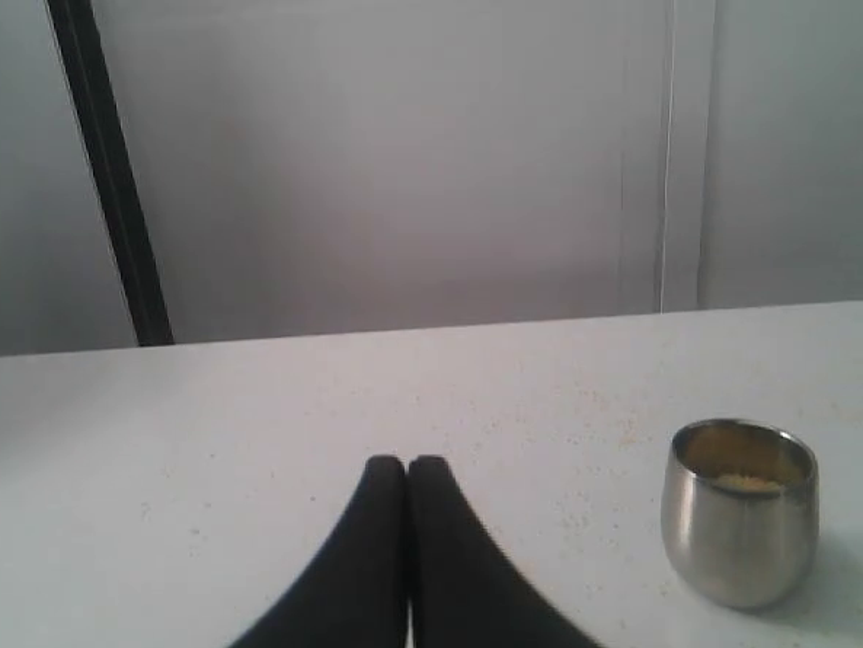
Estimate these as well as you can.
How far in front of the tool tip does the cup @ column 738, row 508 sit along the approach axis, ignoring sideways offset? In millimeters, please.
185 mm along the approach axis.
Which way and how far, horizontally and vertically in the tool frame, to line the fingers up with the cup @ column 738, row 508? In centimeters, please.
Move 15.9 cm to the right and 13.1 cm down.
